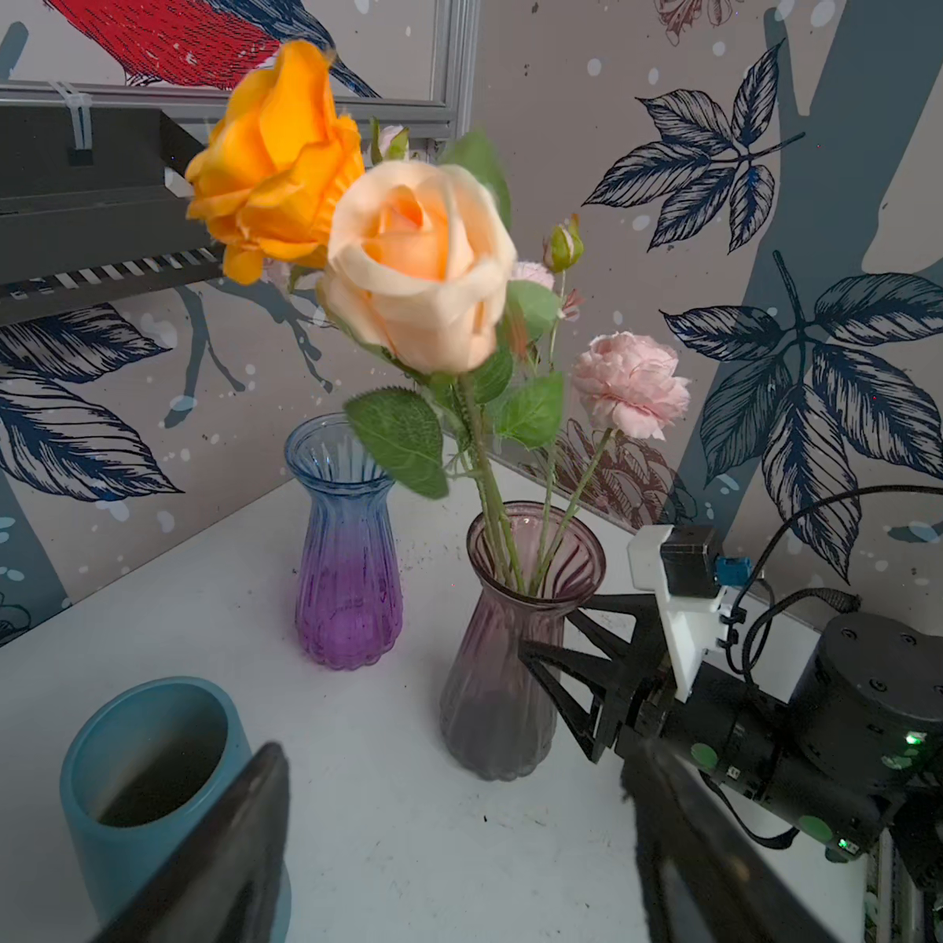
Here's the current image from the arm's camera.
how far forward along the gripper's axis is the blue cylinder vase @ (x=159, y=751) relative to the finger tips
Give it in cm. Digits only.
12.0
With respect to the gripper, is the blue cylinder vase located on the left or on the right?
left
